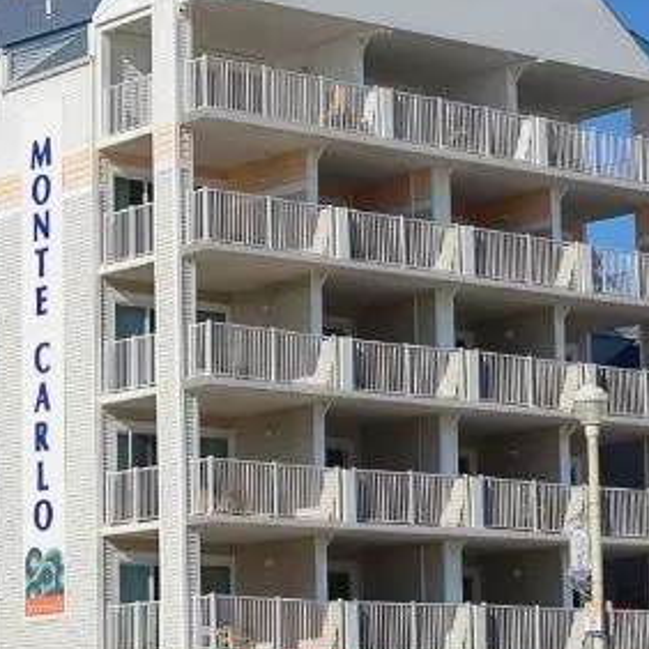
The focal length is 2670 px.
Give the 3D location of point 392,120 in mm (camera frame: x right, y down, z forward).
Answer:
(1272, -3822, 50269)

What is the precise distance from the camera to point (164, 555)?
152ft

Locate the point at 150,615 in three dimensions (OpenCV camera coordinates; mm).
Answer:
(-3064, 5136, 47095)

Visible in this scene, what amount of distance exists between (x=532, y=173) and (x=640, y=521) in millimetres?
7274

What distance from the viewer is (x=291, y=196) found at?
162 ft

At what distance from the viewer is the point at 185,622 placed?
46.0m

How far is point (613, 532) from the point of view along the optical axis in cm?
5270

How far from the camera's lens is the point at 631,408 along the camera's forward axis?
5394 centimetres

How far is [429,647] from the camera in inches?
1922

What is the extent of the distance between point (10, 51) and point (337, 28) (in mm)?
6590

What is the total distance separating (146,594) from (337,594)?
15.9 ft

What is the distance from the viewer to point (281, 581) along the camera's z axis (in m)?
49.0

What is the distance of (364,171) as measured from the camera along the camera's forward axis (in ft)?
170

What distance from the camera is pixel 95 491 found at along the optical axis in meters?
47.9

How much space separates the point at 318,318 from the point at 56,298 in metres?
4.84

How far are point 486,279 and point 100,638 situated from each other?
10.4 metres

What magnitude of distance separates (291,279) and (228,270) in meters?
1.41

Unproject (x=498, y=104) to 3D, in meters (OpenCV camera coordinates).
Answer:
(3.45, -4.37, 53.28)
